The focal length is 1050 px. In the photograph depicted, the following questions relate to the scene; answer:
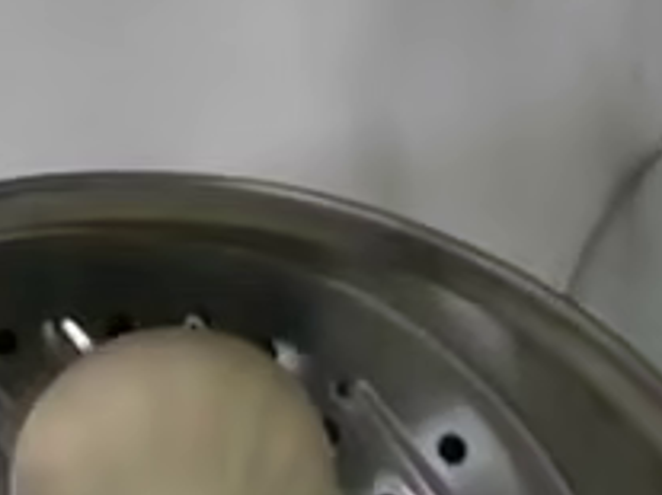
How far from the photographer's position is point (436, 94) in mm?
430

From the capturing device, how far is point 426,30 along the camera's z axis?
43.0 centimetres

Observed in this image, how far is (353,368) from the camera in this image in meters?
0.260

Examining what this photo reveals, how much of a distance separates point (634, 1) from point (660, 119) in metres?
0.049

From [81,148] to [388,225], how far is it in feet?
0.730

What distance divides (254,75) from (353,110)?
0.041 meters

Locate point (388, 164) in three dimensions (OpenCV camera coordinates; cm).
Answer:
(2.0, -3.2, 42.3)

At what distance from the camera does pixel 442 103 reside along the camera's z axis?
43.0 centimetres

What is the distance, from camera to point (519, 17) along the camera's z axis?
1.450ft

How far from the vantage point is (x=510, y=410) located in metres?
0.257

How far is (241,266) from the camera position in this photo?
0.811 feet

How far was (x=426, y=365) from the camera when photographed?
0.851 ft

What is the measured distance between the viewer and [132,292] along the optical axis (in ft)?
0.791

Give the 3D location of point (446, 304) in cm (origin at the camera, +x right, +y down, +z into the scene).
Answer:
(2.4, 1.3, 23.9)

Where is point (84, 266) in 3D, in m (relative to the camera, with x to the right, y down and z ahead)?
(-0.057, 0.004, 0.235)
